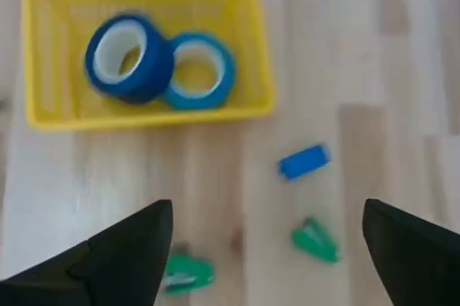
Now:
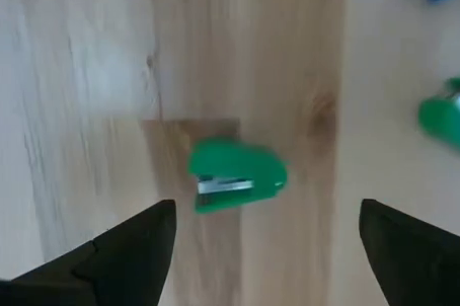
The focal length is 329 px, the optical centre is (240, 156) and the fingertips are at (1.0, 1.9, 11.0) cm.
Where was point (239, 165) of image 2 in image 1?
[189, 267]
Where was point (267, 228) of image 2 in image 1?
out of view
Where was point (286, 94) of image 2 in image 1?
[215, 229]
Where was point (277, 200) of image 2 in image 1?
[210, 287]
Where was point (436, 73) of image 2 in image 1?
[295, 216]
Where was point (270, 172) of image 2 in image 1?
[206, 270]
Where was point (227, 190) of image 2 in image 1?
[181, 283]
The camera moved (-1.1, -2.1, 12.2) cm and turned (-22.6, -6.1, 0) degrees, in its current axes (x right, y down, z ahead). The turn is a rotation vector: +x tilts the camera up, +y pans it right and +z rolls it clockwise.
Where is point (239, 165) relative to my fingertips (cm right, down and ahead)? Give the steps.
In image 1: (189, 267)
Lens distortion: small
Corrected for the turn = (189, 267) rotated by (22.6, 6.1, 0) degrees = (226, 133)
Parallax in y = 133 - 165 = -32 px
Pixels from centre = 133 - 156 = -23 px
Depth = (focal length * move down - pixels from centre * move ahead) / parallax = (329 * (-2.1) - (-23) * 12.2) / (-32) = (-690.9 - (-280.6)) / (-32) = -410.3 / (-32) = 12.8 cm
Right of the camera = (x - centre x) * depth / focal length = (239 - 240) * 12.8 / 329 = 0.0 cm
Down from the camera = (y - centre y) * depth / focal length = (165 - 156) * 12.8 / 329 = 0.4 cm
Offset = (right, down, depth) - fingertips = (0.0, 0.4, 12.8) - (1.0, 1.9, 11.0) = (-1.0, -1.5, 1.8) cm
Between the fingers? no
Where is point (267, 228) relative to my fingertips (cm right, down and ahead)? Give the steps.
In image 1: out of view, so can't triangulate
Depth ~ 15.2 cm
Right of the camera = (x - centre x) * depth / focal length = (267 - 240) * 15.2 / 329 = 1.2 cm
Down from the camera = (y - centre y) * depth / focal length = (228 - 156) * 15.2 / 329 = 3.3 cm
Offset = (right, down, depth) - fingertips = (1.2, 3.3, 15.2) - (1.0, 1.9, 11.0) = (0.2, 1.4, 4.2) cm
Between the fingers? no
